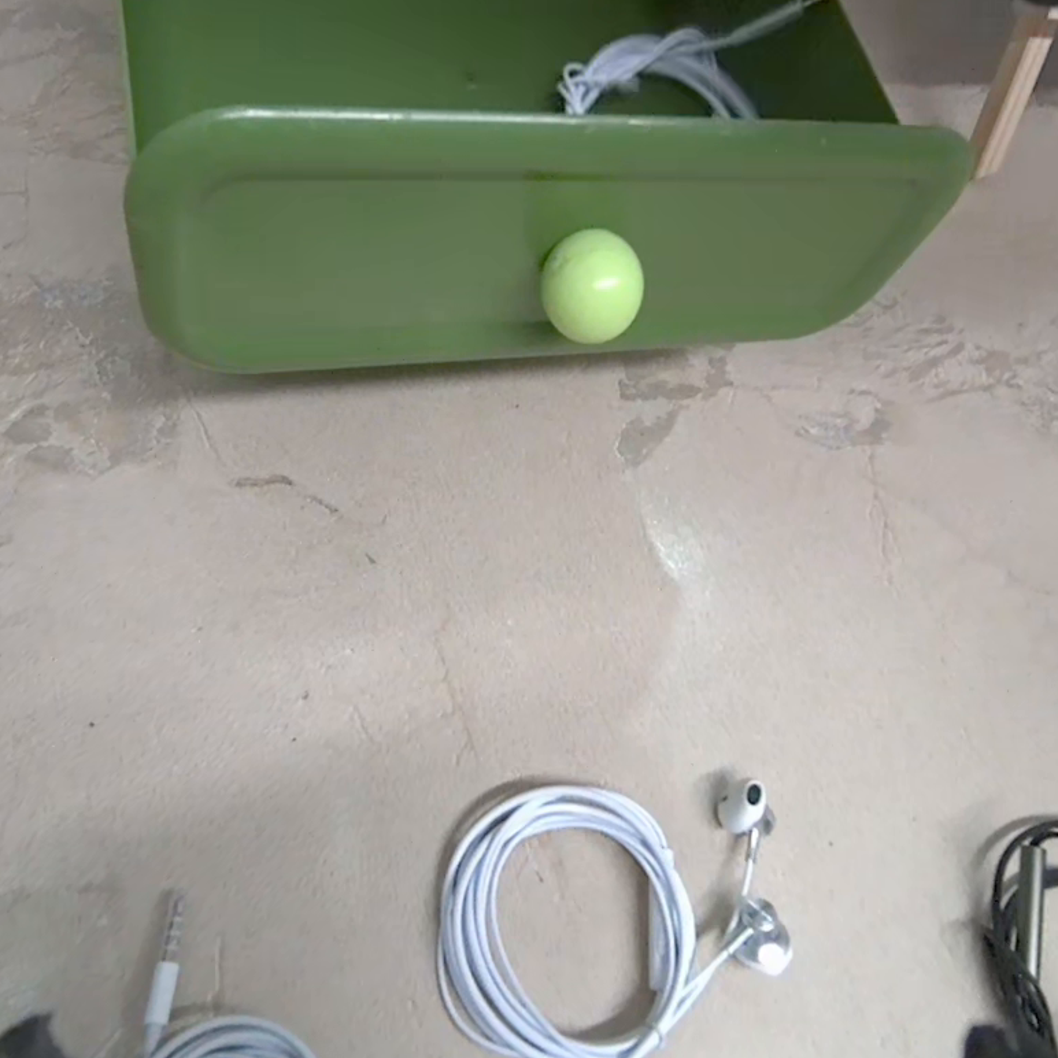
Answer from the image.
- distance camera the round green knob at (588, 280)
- approximately 20 cm
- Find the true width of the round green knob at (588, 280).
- approximately 2 cm
